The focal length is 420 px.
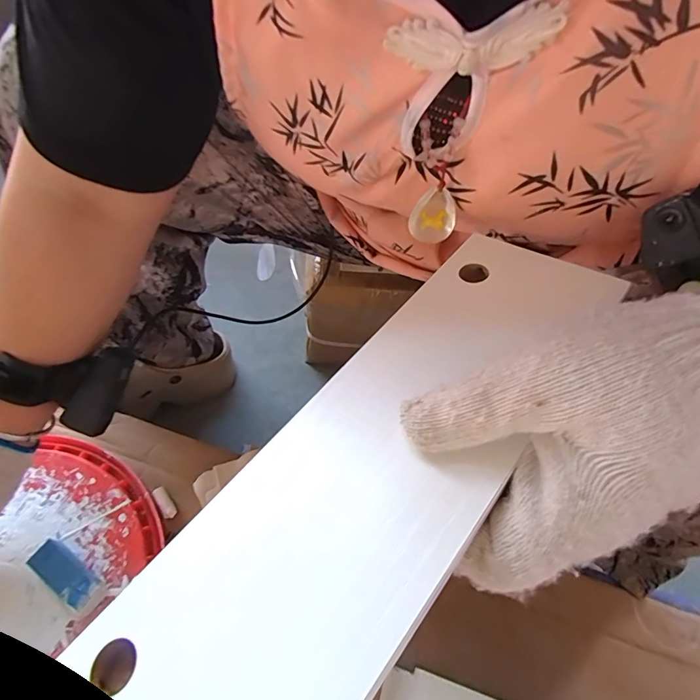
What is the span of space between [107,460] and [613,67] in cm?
48.8

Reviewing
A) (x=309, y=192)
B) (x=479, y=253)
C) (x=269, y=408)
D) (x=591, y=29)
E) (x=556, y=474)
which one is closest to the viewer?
(x=556, y=474)

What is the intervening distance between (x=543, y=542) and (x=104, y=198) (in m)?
0.299

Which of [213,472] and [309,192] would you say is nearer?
[309,192]

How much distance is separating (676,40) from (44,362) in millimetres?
393

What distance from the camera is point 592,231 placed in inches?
8.81

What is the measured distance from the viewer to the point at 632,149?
0.594 ft

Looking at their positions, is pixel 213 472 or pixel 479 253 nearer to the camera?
pixel 479 253

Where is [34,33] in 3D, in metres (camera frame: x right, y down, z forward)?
(-0.156, -0.156, 0.208)

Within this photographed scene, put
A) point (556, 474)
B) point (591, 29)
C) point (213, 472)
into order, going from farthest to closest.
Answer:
point (213, 472)
point (591, 29)
point (556, 474)

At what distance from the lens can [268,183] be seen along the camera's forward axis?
37.0cm

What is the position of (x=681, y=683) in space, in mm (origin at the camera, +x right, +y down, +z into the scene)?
(303, 304, 385)

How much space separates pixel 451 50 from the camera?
17.1 cm

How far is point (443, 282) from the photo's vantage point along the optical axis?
0.216 meters

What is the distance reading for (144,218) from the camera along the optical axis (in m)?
0.294

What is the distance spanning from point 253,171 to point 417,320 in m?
0.236

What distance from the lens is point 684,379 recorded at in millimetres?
129

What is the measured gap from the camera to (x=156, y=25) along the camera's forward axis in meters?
0.198

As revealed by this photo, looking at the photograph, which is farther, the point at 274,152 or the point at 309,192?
the point at 309,192

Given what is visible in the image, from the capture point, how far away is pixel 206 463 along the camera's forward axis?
1.445ft

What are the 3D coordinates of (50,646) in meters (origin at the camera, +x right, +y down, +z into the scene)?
(-0.242, 0.240, 0.341)

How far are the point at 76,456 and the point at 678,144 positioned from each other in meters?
0.516

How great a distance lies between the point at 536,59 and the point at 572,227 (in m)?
0.086
